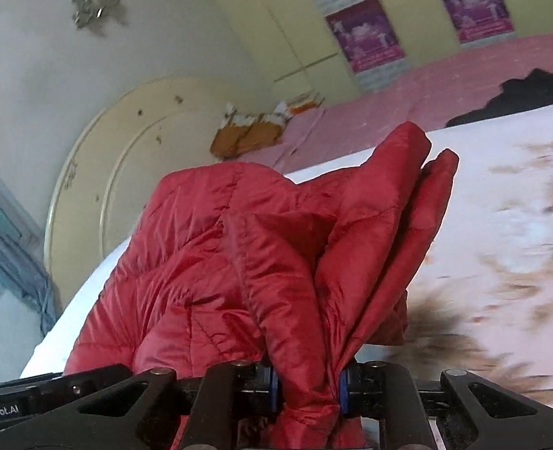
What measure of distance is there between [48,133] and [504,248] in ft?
5.121

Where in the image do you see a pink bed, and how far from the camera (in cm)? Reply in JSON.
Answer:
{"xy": [455, 82], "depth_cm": 132.7}

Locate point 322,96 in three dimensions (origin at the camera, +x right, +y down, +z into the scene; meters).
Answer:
(0.316, -0.943, 2.543)

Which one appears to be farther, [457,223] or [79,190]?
[79,190]

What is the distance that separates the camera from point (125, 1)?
1.629 m

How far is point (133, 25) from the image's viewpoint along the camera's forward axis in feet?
5.469

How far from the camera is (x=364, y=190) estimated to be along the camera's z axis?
14.4 cm

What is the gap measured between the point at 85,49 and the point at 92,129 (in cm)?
46.4

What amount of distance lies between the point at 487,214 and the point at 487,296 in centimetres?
11.7

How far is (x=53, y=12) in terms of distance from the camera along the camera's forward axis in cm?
127.5

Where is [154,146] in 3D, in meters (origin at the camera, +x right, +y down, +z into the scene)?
(-0.573, -0.370, 1.623)

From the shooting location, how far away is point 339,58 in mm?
2308

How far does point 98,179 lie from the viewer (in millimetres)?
1361

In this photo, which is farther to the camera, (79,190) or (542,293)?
(79,190)

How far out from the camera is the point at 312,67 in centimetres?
241.9

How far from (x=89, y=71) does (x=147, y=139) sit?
1.484 feet

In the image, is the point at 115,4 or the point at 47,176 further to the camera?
the point at 115,4

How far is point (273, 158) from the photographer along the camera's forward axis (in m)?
1.737
